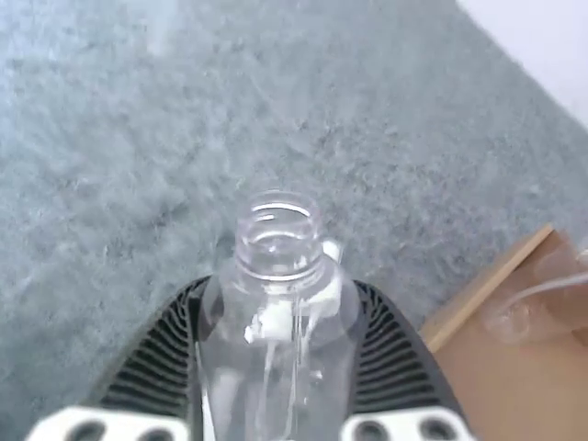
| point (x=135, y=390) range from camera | 8 cm. |
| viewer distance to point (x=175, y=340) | 10 cm. |
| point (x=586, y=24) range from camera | 37 cm. |
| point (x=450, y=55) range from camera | 39 cm. |
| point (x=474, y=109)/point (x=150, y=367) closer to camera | Point (x=150, y=367). |
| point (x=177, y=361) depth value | 9 cm. |
